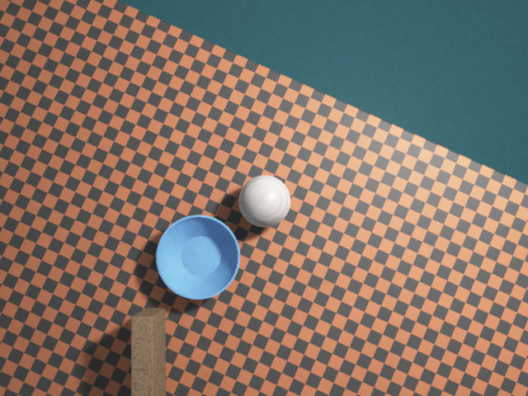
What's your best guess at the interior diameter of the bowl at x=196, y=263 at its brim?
10 cm

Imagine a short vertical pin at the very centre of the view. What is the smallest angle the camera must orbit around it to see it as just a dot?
5 degrees

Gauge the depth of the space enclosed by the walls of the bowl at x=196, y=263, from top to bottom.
3 cm

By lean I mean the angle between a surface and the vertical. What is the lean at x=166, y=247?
37 degrees

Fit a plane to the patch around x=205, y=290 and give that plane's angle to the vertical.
36 degrees

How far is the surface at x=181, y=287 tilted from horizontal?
55 degrees

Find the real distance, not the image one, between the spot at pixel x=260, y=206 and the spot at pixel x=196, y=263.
12 cm

